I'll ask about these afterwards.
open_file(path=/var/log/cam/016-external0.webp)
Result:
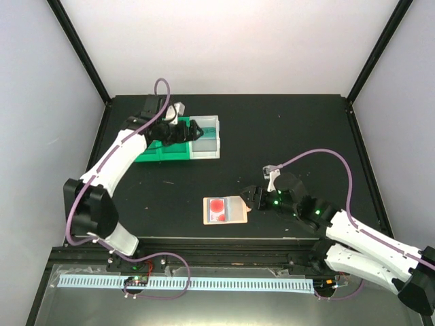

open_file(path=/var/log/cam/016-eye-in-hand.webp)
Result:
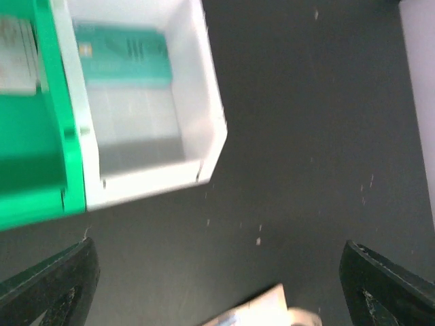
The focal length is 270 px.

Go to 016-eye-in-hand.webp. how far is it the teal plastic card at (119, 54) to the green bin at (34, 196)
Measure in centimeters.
15.4
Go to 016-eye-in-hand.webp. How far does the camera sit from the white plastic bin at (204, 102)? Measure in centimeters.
24.4
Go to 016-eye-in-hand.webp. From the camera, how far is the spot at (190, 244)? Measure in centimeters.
29.7
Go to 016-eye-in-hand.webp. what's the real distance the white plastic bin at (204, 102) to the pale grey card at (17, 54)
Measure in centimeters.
16.0
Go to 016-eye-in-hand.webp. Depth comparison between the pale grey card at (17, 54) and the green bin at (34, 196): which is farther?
pale grey card
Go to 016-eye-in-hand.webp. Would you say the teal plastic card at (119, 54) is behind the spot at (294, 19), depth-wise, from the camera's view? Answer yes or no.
No
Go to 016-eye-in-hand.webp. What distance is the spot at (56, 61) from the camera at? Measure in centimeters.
17.6
